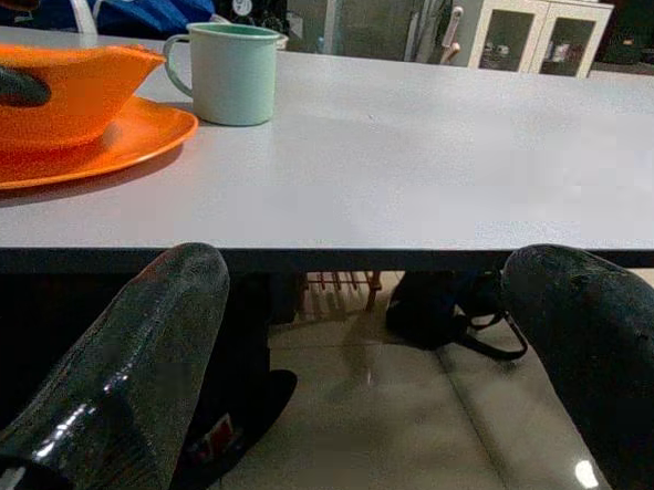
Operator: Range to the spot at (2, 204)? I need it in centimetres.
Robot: 25.5
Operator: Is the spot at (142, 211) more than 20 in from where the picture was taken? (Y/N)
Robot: N
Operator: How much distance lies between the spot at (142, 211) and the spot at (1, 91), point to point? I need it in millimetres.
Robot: 89
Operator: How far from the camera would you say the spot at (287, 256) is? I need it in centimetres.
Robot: 24.8
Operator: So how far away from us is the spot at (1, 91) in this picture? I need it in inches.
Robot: 8.9
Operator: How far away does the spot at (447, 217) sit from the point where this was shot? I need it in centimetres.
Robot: 30.1
